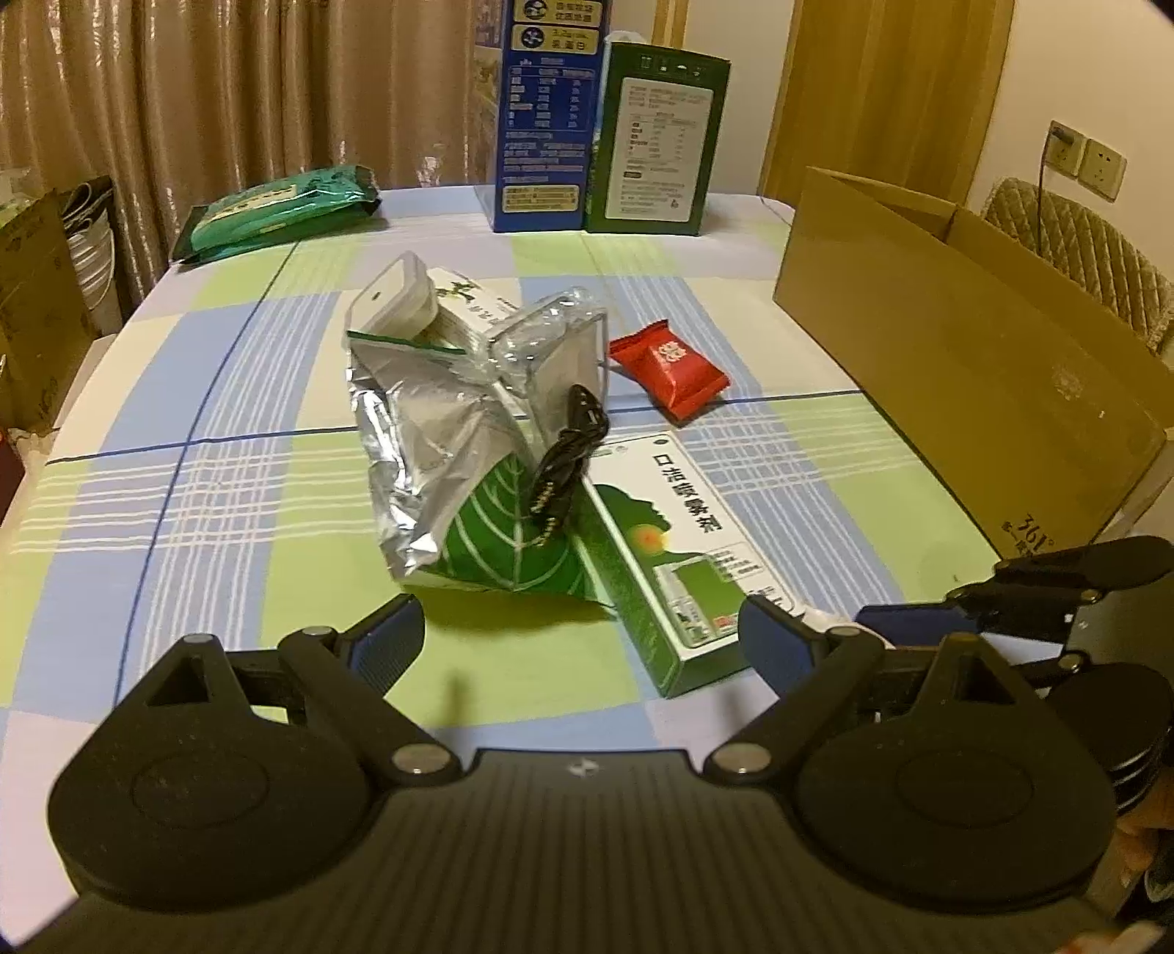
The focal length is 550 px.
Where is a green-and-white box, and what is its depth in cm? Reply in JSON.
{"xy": [679, 564], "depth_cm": 19.7}
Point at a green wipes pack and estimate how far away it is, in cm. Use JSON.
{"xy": [323, 200], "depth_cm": 43.3}
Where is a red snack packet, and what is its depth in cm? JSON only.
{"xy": [654, 356], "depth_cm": 31.3}
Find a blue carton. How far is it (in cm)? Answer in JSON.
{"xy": [540, 51], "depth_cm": 36.4}
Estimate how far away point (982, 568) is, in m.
0.242
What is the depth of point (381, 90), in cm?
104.1
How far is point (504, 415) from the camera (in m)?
0.231
